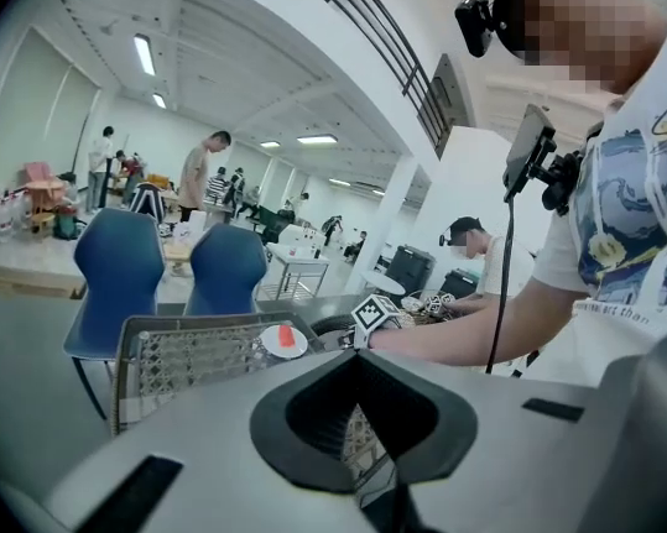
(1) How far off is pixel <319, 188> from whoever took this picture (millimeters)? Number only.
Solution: 5896
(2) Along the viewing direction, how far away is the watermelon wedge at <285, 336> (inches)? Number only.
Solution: 23
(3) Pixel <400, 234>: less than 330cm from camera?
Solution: nope
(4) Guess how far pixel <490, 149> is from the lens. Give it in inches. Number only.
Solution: 88
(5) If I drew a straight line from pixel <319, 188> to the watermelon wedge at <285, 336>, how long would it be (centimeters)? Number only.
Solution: 602
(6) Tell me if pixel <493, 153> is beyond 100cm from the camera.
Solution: yep
